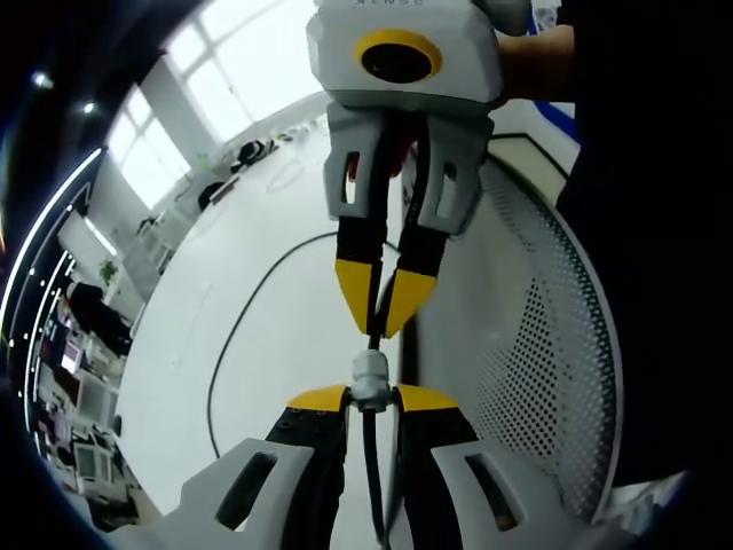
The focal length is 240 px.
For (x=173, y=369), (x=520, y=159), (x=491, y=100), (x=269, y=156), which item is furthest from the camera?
(x=520, y=159)

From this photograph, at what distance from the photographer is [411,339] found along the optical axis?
33.0 centimetres

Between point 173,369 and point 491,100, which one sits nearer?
point 491,100

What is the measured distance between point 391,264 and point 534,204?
1.015ft

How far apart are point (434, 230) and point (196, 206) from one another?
176.9cm

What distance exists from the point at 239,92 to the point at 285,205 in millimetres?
2151

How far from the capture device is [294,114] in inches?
72.96

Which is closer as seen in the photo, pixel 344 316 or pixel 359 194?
pixel 359 194

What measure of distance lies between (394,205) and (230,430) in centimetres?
56.1

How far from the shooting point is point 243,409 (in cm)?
33.4

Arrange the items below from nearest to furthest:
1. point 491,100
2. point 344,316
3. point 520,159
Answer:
point 491,100, point 344,316, point 520,159

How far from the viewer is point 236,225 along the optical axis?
78.5cm

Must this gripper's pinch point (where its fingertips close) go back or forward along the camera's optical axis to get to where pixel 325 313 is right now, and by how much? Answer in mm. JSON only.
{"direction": "forward", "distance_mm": 287}

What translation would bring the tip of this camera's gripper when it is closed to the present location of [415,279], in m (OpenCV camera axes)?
(0.018, -0.058, 0.001)

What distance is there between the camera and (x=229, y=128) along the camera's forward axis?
6.384 ft

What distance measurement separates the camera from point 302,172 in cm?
84.0

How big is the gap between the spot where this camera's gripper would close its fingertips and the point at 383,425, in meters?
0.196

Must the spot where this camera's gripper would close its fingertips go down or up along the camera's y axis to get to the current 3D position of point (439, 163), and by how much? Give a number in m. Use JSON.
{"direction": "up", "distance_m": 0.111}

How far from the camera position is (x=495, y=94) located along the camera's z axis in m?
0.061

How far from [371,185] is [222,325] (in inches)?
20.77

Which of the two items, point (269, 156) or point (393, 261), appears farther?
point (269, 156)

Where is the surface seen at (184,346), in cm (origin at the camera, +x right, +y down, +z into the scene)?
(-49.9, 18.4, 49.1)

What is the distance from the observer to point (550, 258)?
10.2cm

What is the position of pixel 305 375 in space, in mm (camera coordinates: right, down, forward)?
(-101, 150, 343)

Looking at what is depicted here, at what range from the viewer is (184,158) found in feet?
6.844

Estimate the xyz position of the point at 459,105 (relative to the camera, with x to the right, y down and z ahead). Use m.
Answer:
(0.036, -0.069, 0.075)

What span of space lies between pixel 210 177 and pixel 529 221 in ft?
6.273
